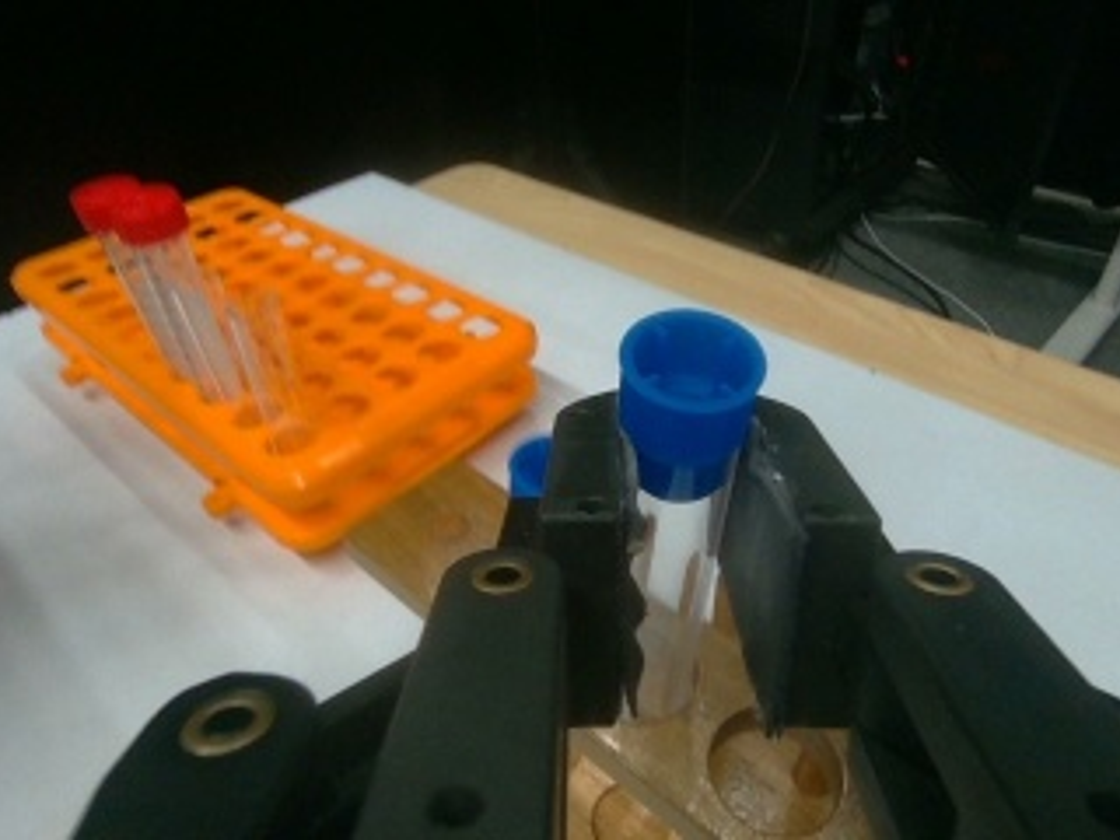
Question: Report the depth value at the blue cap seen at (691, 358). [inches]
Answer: Around 3 inches.

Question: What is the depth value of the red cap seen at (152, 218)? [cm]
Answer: Around 23 centimetres.

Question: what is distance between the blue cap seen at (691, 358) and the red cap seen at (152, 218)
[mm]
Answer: Around 213 millimetres.

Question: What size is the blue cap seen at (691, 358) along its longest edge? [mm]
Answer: Around 21 millimetres.

